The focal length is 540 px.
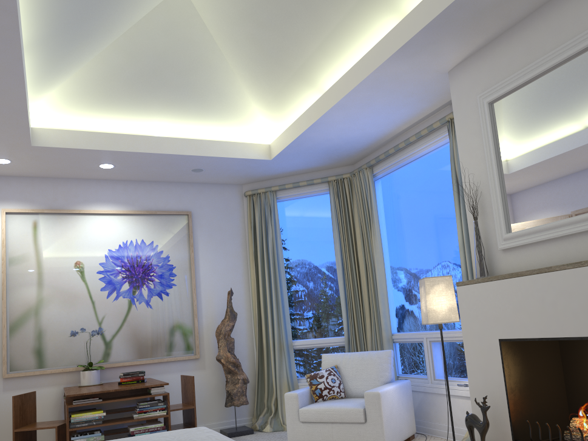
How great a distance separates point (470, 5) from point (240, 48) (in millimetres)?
1945

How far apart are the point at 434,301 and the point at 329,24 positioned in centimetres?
197

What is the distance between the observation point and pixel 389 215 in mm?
4946

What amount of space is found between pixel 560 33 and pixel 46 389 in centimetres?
462

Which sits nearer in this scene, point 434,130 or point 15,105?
point 15,105

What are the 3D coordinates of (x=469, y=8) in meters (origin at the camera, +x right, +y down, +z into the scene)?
(0.91, -1.10, 2.85)

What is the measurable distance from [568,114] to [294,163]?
2.83m

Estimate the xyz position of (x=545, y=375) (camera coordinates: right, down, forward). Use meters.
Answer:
(1.45, 0.90, 3.04)

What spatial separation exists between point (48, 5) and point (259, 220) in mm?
2892

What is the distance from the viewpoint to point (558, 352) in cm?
312

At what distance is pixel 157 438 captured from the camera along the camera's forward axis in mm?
2268

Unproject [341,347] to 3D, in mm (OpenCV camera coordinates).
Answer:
(465, 1230, 5144)

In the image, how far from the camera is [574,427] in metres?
2.71

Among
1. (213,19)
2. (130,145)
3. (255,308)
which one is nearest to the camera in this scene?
(213,19)

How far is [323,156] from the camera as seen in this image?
5.04m

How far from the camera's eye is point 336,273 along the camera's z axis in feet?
17.5

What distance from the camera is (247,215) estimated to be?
564 centimetres

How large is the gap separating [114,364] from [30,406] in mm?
775

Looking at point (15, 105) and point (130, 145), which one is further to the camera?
point (130, 145)

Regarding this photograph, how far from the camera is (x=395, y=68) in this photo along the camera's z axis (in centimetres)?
344

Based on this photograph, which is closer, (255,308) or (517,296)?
(517,296)

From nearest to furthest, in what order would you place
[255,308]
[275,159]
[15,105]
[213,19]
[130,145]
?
[15,105] < [213,19] < [130,145] < [275,159] < [255,308]

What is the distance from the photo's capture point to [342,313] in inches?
201
